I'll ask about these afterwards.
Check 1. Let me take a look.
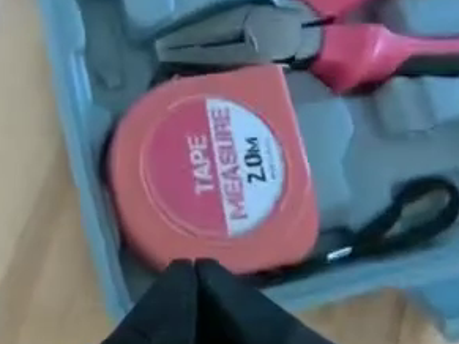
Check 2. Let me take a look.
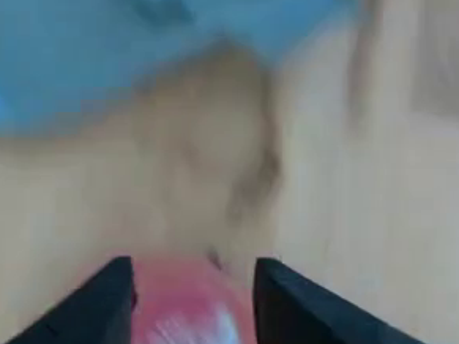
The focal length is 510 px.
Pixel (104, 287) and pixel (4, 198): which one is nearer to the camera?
Comparing pixel (104, 287) with pixel (4, 198), the nearer to the camera is pixel (104, 287).
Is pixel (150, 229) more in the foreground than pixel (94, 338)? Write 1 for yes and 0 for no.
0
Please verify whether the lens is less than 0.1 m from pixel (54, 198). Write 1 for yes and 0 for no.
0
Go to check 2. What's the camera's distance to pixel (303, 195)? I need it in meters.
The camera is separated from pixel (303, 195) by 0.189 m.
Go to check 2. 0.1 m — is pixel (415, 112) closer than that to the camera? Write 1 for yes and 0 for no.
0
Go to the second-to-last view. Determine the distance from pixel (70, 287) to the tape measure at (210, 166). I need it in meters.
As the crow flies, pixel (70, 287) to the tape measure at (210, 166) is 0.056 m.
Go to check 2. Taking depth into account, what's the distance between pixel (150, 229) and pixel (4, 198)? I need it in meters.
Pixel (4, 198) lies at a distance from pixel (150, 229) of about 0.050 m.
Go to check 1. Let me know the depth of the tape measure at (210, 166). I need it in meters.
The distance from the camera to the tape measure at (210, 166) is 0.144 m.
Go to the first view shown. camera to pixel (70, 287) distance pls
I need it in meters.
The camera sees pixel (70, 287) at a depth of 0.146 m.
